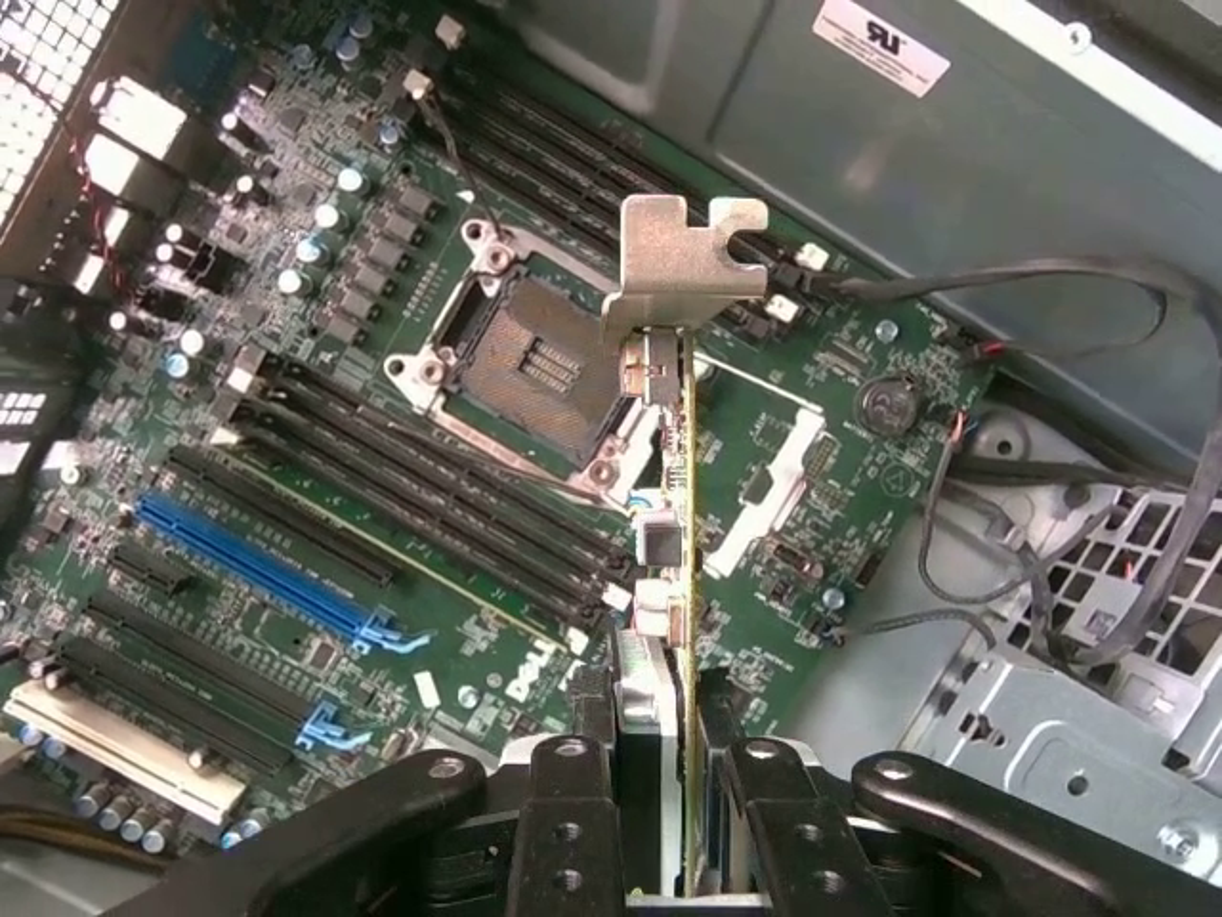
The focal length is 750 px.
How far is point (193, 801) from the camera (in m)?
0.266
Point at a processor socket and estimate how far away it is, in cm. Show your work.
Location: (516, 354)
Endpoints: (489, 454), (599, 277)
Size in pixels = √((599 − 489)² + (454 − 277)²) = 208 px
Real size ≈ 7.5 cm
Depth = focal length × real size / size in pixels = 750 × 7.5 / 208 = 27.0 cm
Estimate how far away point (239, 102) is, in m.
0.262
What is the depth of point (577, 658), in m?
0.280
